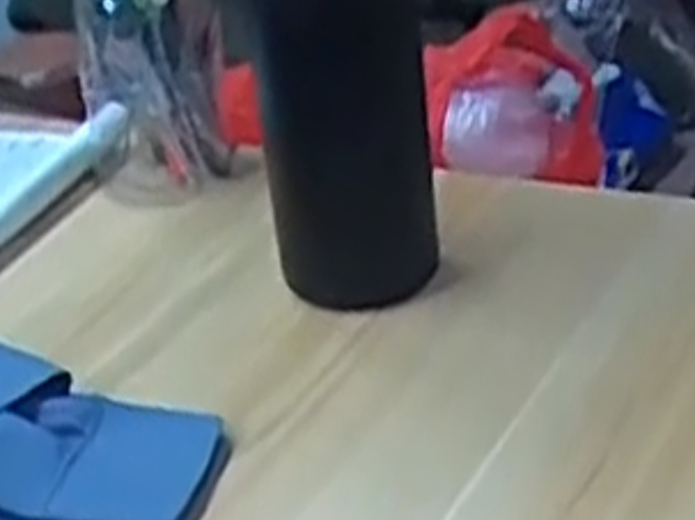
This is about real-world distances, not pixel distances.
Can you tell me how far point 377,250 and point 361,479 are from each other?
0.124 m

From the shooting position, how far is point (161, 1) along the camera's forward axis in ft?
2.910

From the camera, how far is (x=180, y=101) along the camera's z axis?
919 mm

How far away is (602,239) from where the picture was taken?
34.06 inches

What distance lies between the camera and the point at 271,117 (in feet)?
2.552

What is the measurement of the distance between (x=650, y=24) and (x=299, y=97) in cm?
31.3

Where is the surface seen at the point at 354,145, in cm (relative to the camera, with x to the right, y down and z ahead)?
(0.3, -5.6, 76.6)

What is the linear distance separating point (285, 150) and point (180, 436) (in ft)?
0.531

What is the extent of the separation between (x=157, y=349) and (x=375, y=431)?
128 mm

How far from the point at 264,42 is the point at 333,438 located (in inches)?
7.56

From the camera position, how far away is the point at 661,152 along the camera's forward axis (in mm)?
1358

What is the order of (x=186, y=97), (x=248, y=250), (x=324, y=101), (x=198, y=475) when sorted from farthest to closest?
(x=186, y=97), (x=248, y=250), (x=324, y=101), (x=198, y=475)

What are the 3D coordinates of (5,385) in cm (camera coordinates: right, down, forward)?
(-15.3, 5.7, 70.5)

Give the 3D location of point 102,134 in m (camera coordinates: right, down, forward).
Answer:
(-0.145, -0.075, 0.936)

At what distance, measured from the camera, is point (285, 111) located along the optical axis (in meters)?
0.767

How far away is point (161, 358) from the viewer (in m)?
0.796

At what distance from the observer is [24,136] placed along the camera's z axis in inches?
40.60

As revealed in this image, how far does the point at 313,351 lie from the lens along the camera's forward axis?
778mm

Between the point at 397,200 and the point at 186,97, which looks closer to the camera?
the point at 397,200

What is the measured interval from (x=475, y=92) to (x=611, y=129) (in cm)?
25.0

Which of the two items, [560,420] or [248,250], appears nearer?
[560,420]

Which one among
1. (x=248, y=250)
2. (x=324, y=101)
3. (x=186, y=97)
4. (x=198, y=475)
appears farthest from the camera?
(x=186, y=97)

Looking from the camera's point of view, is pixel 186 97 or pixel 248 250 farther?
pixel 186 97
